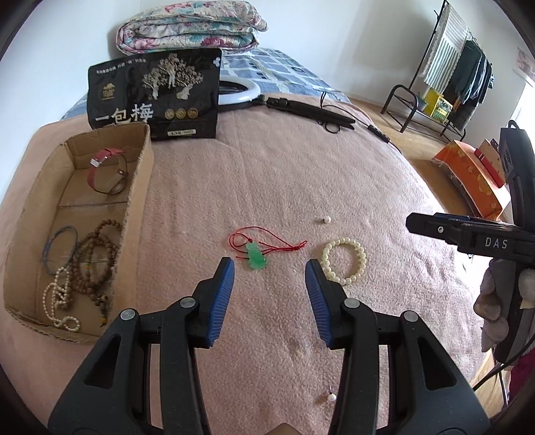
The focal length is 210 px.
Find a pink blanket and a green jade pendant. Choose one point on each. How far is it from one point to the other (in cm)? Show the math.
Pink blanket: at (272, 169), depth ≈ 29.3 cm
Green jade pendant: at (257, 260), depth ≈ 20.5 cm
Offset across the image ≈ 11.0 cm
Depth offset = 29.3 - 20.5 = 8.8 cm
Straight-line distance = √(offset across the image² + depth offset²) = √(11.0² + 8.8²) = 14.1 cm
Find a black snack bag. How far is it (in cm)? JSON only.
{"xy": [170, 89], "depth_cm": 24.7}
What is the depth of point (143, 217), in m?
0.208
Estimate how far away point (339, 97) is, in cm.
63.2
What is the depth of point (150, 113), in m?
0.258
